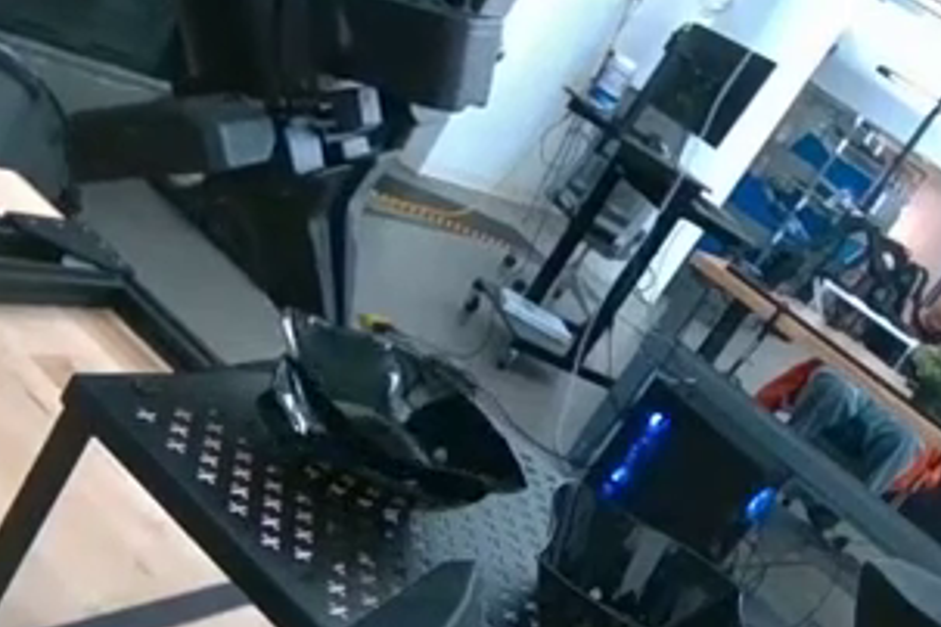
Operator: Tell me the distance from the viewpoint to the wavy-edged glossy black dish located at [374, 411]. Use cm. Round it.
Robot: Looks like 38 cm.
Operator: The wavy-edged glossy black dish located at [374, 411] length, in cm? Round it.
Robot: Best guess, 10 cm.
